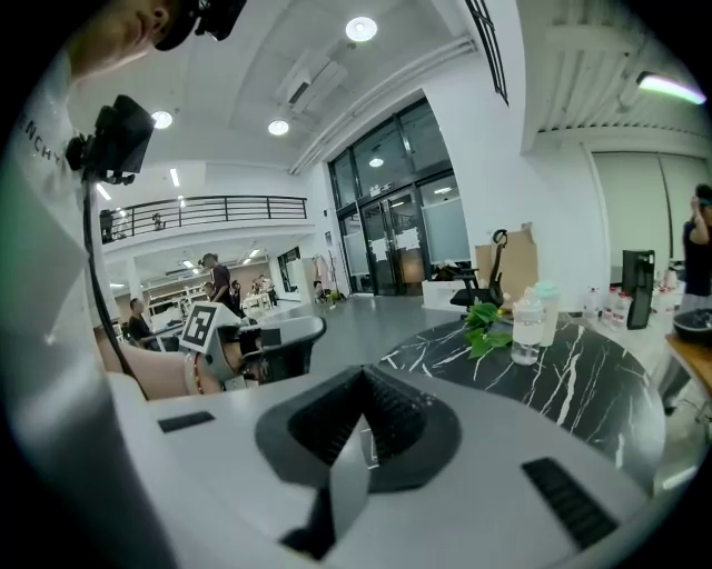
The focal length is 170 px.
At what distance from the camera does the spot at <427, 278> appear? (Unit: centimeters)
about 354.7cm
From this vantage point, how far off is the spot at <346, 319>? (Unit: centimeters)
about 325.8cm
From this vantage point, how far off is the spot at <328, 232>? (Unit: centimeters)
about 477.8cm
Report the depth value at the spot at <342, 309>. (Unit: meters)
about 3.975m
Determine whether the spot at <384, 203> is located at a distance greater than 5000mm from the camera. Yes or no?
no
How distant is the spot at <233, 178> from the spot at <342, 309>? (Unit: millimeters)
about 4886mm
